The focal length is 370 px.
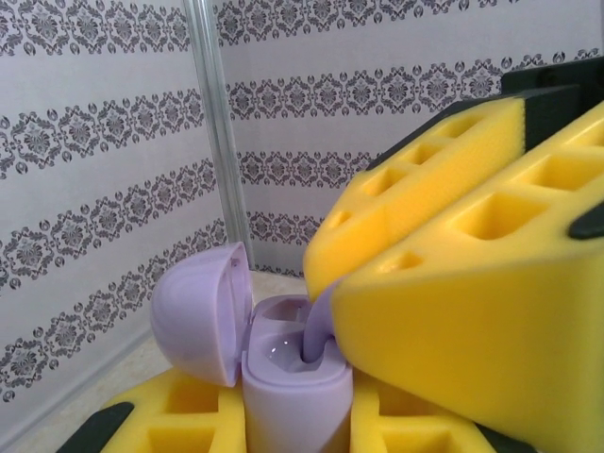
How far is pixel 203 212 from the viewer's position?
76.5 cm

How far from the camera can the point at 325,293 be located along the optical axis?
2.97 inches

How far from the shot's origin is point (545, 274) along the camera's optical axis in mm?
43

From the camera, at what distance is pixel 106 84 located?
548 millimetres

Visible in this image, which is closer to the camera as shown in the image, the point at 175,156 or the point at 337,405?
the point at 337,405

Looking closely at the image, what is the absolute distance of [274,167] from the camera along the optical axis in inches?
29.53

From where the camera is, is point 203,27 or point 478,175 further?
point 203,27

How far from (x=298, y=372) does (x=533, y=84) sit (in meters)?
0.095

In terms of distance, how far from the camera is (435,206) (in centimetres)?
8.1

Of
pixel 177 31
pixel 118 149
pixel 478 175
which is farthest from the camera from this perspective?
pixel 177 31

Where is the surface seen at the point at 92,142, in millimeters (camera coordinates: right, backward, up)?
(-298, -539, 128)

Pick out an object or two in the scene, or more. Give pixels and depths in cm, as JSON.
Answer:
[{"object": "case lid", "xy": [199, 312], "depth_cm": 6.5}, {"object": "lilac charging case", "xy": [297, 397], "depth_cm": 6.1}]

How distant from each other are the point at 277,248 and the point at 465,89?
47.9 cm

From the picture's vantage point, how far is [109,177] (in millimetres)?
570

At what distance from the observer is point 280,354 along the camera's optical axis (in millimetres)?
74

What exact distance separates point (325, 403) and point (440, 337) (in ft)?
0.073

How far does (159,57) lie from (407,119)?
0.429 m

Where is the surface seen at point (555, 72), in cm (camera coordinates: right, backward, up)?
(6.5, -9.2, 3.9)
